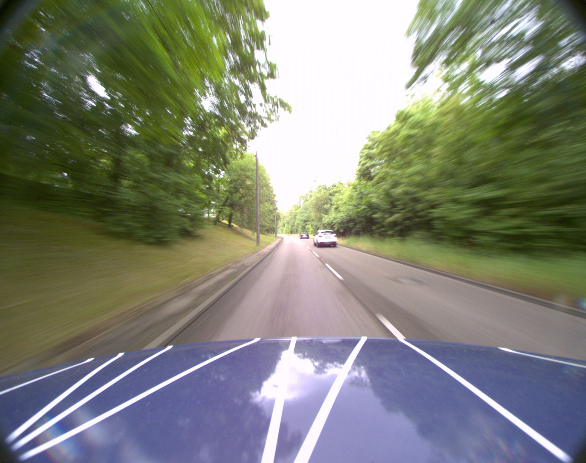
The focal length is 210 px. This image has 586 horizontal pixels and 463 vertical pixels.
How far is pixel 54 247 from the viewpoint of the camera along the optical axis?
5477mm

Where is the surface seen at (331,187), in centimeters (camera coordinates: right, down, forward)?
(646, -722, 3410)

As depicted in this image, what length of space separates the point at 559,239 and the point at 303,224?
6012cm

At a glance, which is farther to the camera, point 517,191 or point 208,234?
point 208,234

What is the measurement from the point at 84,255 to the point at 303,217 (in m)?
64.4

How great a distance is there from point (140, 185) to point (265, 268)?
21.7 feet

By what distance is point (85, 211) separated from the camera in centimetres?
776

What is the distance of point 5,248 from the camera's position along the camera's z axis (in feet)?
15.4

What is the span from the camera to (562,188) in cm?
478

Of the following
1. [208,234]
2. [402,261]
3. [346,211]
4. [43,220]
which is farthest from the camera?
[346,211]

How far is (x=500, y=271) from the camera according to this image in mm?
5333

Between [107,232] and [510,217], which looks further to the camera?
[107,232]

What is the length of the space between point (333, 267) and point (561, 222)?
7.02 meters

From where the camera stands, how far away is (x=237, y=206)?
90.1 feet

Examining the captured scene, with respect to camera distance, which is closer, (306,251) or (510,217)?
(510,217)

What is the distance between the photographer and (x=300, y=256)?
1389 cm

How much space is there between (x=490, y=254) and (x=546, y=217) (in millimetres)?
1735

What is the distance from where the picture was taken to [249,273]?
8.44 m

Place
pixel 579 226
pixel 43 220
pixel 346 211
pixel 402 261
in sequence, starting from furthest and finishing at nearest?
1. pixel 346 211
2. pixel 402 261
3. pixel 43 220
4. pixel 579 226

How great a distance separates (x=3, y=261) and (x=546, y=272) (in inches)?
451

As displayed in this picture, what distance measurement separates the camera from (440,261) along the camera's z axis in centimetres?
739

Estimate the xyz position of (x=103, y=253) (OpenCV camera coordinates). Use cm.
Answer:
(-565, 67, 624)

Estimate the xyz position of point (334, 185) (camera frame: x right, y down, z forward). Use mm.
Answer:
(6839, -7556, 34063)
